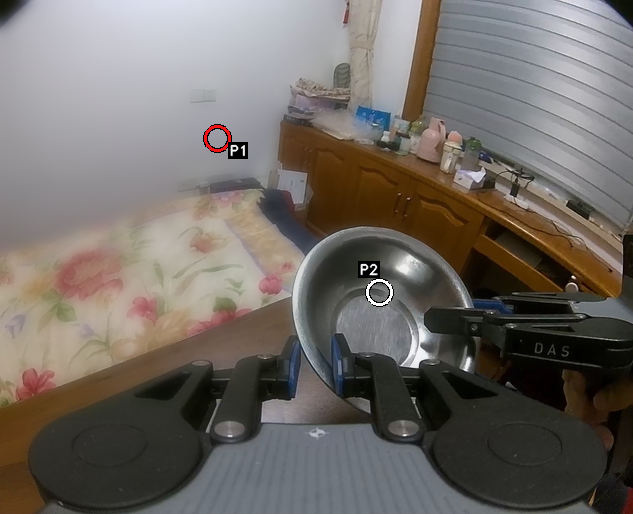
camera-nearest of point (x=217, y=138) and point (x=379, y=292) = point (x=379, y=292)
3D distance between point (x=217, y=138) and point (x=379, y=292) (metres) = 1.9
